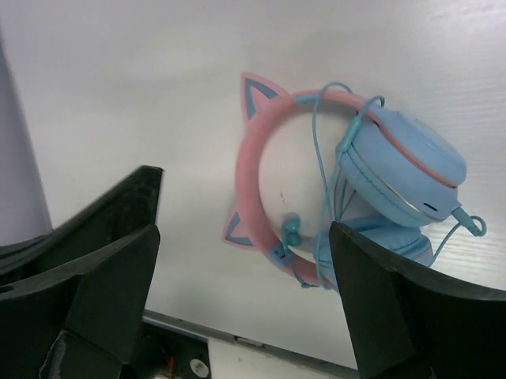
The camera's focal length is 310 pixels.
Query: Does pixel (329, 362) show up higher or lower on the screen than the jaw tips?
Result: lower
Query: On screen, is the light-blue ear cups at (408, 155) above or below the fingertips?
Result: above
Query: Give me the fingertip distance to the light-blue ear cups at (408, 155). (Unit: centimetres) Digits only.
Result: 11.5
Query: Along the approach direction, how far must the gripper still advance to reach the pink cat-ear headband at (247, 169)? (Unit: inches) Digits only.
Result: 5.2
